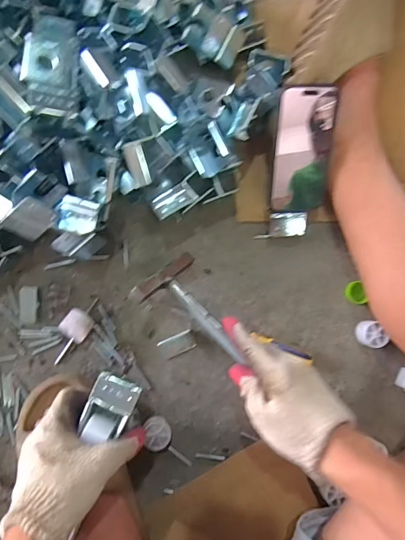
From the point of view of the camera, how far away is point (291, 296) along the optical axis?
0.545 m

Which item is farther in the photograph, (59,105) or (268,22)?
(268,22)

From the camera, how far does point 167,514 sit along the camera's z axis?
20.13 inches

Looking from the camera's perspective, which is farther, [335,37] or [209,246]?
[209,246]

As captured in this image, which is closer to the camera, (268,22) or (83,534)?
(83,534)

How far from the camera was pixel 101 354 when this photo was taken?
1.692 feet

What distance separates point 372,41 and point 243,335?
0.356m

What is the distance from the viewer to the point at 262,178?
0.534m

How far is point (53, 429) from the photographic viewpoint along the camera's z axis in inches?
14.96

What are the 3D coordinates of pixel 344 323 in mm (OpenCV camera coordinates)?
(194, 74, 552)

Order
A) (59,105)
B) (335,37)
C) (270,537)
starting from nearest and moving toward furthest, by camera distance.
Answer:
(59,105)
(335,37)
(270,537)

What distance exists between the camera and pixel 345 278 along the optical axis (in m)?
0.556

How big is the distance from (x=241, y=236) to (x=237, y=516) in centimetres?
36.2

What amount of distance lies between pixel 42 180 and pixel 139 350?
239 millimetres

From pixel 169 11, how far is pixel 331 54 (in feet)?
0.660

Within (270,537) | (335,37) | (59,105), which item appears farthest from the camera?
(270,537)

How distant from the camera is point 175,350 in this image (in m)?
0.519

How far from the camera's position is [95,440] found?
1.298 feet

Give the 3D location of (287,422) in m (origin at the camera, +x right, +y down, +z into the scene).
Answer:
(0.080, 0.143, 0.378)

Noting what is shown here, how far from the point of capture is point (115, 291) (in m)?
0.526

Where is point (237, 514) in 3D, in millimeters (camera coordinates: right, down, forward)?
(45, 314, 516)

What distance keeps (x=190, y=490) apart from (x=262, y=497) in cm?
9.4

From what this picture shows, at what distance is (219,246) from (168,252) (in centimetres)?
7.0
